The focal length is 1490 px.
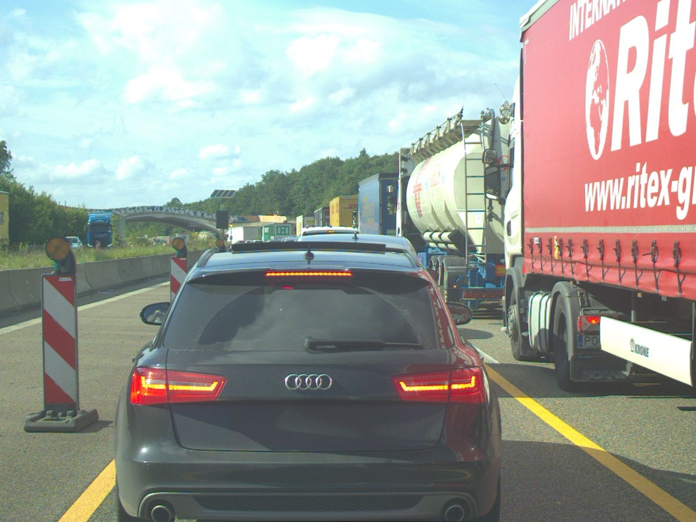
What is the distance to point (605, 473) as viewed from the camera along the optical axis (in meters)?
9.74

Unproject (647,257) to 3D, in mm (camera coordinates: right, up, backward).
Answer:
(2286, 26, -11393)

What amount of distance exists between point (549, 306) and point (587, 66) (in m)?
3.59

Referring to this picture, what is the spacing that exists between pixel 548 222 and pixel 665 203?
5473 millimetres

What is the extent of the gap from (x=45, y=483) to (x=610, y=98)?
6083 millimetres

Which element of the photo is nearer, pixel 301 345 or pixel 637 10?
pixel 301 345

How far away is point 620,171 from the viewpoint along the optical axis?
1233 centimetres

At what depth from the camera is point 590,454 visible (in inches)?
418

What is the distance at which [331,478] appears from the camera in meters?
6.34

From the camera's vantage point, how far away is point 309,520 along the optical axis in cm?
637

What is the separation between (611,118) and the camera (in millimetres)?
12609

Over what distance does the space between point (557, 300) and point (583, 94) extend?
2.84m

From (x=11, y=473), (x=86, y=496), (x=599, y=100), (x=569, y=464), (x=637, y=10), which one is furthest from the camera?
(x=599, y=100)

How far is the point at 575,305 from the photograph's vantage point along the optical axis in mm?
14848

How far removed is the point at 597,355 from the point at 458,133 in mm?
15232

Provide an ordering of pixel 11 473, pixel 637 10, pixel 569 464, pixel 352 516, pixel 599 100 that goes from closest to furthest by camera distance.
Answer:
1. pixel 352 516
2. pixel 11 473
3. pixel 569 464
4. pixel 637 10
5. pixel 599 100

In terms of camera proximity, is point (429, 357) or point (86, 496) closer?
point (429, 357)

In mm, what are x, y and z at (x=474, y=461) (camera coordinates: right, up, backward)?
(548, -858, -6438)

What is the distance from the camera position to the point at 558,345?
15.9 meters

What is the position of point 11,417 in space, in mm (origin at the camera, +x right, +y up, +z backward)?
(-2810, -1296, -12413)

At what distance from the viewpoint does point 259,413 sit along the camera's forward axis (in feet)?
21.1

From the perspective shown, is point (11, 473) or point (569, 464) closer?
point (11, 473)

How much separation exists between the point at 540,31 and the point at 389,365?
10.9 m
